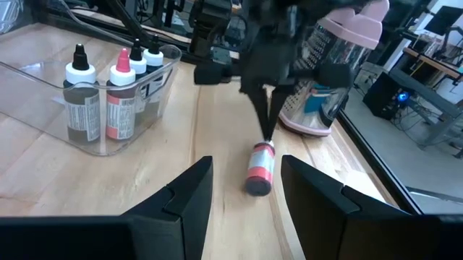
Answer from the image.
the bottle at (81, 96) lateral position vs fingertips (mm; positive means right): -167
